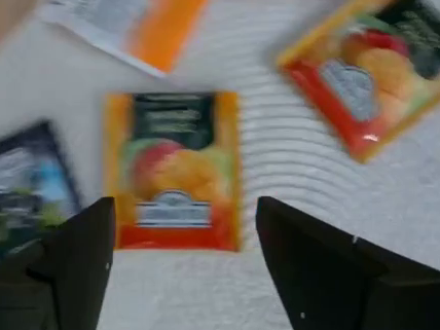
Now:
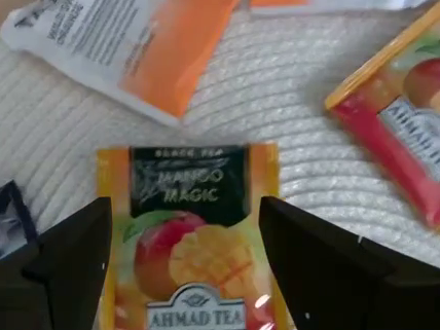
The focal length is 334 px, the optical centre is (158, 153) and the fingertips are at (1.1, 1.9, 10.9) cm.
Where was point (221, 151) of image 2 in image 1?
[195, 97]
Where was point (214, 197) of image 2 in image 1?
[188, 129]
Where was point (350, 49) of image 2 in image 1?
[299, 21]
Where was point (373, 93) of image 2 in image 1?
[315, 54]
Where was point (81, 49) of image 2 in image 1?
[96, 22]
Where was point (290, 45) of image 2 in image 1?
[255, 18]
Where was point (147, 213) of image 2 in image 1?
[140, 139]
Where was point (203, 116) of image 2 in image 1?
[184, 72]
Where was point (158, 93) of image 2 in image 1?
[152, 55]
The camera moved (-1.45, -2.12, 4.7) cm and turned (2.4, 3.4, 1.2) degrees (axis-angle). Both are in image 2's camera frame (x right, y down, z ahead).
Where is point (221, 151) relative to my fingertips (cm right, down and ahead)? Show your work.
In image 1: (195, 97)
Lens distortion: small
Corrected for the turn = (195, 97) rotated by (-2.4, -3.4, -1.2) degrees = (174, 111)
Parallax in x = 174 - 221 = -47 px
Pixels from centre = 174 - 158 = 16 px
Depth = (focal length · move right - pixels from centre · move ahead) / parallax = (334 · (-1.45) - 16 · 4.7) / (-47) = (-484.3 - 75.2) / (-47) = -559.5 / (-47) = 11.9 cm
Right of the camera = (x - centre x) · depth / focal length = (221 - 158) · 11.9 / 334 = 2.2 cm
Down from the camera = (y - centre y) · depth / focal length = (151 - 153) · 11.9 / 334 = -0.1 cm
Offset = (right, down, depth) - fingertips = (2.2, -0.1, 11.9) - (1.1, 1.9, 10.9) = (1.1, -2.0, 1.0) cm
Is that point where the fingertips would close? no
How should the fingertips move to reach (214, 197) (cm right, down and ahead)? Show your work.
In image 1: (188, 129)
Lens distortion: small
Corrected for the turn = (188, 129) rotated by (-2.4, -3.4, -1.2) degrees = (168, 143)
Parallax in y = 143 - 197 = -54 px
Pixels from centre = 143 - 153 = -10 px
Depth = (focal length · move down - pixels from centre · move ahead) / parallax = (334 · (-2.12) - (-10) · 4.7) / (-54) = (-708.08 - (-47)) / (-54) = -661.08 / (-54) = 12.2 cm
Right of the camera = (x - centre x) · depth / focal length = (214 - 158) · 12.2 / 334 = 2.0 cm
Down from the camera = (y - centre y) · depth / focal length = (197 - 153) · 12.2 / 334 = 1.6 cm
Offset = (right, down, depth) - fingertips = (2.0, 1.6, 12.2) - (1.1, 1.9, 10.9) = (0.9, -0.3, 1.3) cm
Is that point where the fingertips would close? maybe
